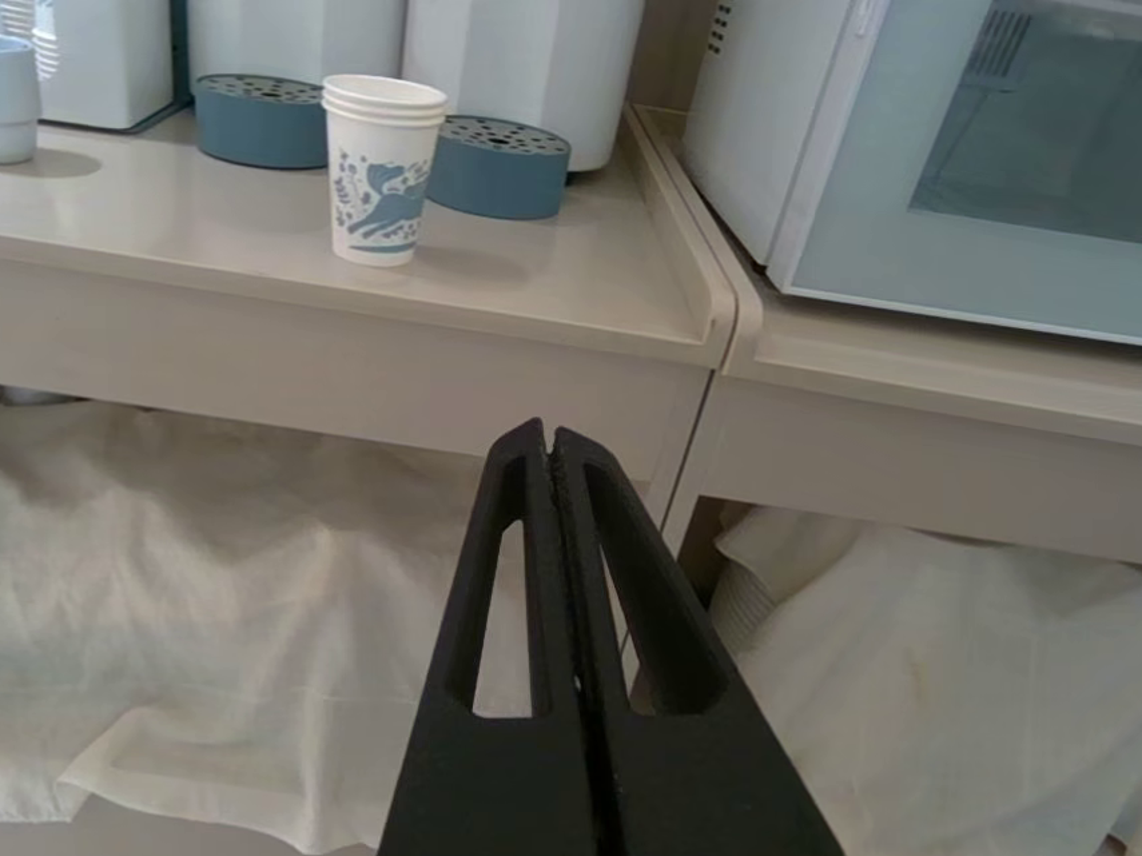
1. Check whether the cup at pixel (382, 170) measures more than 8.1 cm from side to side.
no
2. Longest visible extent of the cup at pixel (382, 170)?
~11.4 cm
